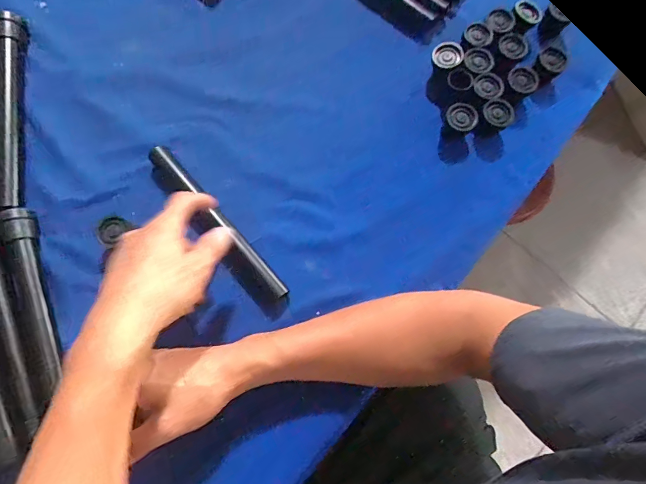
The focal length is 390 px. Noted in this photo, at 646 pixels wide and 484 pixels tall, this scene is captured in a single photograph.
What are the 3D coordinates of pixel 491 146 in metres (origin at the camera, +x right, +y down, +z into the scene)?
(0.198, -0.112, 0.457)

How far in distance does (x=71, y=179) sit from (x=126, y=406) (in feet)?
0.978

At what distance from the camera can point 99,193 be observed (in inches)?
17.15

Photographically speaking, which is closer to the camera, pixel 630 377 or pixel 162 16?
pixel 630 377

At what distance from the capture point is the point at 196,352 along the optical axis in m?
0.351

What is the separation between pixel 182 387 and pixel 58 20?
0.490 m

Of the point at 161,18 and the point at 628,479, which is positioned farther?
the point at 161,18

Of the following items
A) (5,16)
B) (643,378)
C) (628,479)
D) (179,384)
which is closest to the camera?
(628,479)

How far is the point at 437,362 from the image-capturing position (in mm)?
348

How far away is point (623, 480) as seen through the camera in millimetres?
202

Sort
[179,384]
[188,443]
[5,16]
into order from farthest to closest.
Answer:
[5,16], [188,443], [179,384]

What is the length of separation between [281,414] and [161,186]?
28.6 cm

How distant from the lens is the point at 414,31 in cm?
50.1

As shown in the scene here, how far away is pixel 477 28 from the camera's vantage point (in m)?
0.452

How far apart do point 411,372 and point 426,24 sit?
40.6cm

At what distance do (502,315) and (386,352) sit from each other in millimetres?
107

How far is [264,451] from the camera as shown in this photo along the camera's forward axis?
1.384ft

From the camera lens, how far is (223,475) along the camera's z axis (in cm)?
41.1

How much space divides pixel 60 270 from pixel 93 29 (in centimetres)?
30.7

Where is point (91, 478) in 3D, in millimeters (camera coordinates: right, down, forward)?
(-137, 141, 231)

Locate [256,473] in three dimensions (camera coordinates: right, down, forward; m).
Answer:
(-0.071, 0.247, 0.416)

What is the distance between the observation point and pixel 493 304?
0.351 meters

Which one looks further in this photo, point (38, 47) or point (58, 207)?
point (38, 47)
